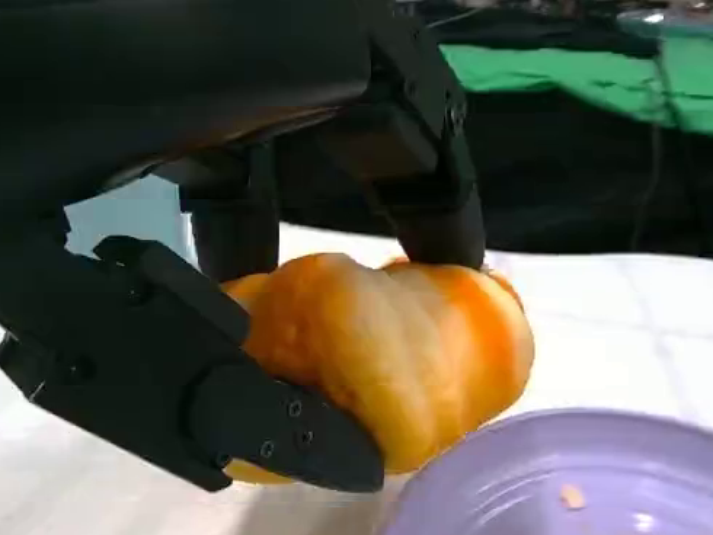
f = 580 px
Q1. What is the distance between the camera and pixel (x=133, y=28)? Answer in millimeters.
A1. 61 millimeters

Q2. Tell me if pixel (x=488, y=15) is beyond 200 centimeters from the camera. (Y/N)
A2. N

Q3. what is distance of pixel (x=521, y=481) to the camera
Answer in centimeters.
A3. 22 centimeters

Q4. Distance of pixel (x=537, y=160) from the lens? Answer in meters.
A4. 0.62 meters

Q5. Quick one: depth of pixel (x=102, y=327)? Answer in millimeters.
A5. 82 millimeters

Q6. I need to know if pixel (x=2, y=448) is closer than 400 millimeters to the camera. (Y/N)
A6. Y

